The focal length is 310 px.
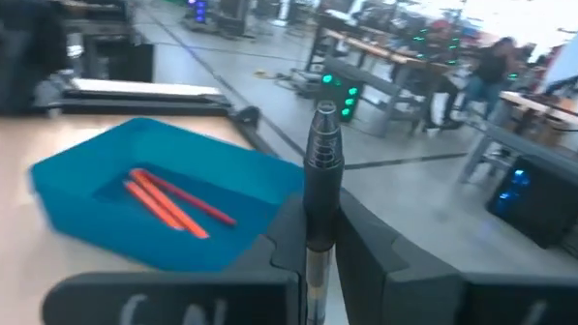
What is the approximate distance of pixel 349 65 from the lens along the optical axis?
3.538 metres

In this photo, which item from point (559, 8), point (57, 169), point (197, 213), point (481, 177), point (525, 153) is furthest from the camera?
point (559, 8)

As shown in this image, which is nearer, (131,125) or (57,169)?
(57,169)

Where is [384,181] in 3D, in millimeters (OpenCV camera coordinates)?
(773, 152, 2557)

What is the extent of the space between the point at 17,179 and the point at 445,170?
331.8 centimetres

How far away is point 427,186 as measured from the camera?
2709mm

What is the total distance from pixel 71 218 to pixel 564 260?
2964 mm

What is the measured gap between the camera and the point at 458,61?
3827mm

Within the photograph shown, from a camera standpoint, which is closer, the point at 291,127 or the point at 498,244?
the point at 498,244

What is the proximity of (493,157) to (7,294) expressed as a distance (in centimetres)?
380.6

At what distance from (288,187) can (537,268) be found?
2378 millimetres

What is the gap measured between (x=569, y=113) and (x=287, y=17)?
3.864 m

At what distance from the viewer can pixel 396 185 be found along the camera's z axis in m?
2.561

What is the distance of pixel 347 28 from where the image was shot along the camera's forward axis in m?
3.562

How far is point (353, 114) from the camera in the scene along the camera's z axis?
350.9 centimetres

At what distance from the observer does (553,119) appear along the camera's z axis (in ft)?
9.314

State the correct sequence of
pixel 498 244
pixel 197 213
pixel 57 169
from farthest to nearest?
1. pixel 498 244
2. pixel 197 213
3. pixel 57 169

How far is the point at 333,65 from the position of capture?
11.404 ft

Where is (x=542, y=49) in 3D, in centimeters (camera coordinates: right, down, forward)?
(288.9, -128.5, 358.7)

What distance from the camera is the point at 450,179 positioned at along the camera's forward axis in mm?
2961

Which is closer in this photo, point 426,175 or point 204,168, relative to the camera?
point 204,168

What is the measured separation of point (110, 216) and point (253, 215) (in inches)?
7.19

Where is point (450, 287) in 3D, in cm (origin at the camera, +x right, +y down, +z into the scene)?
(2.1, 1.6, 4.1)
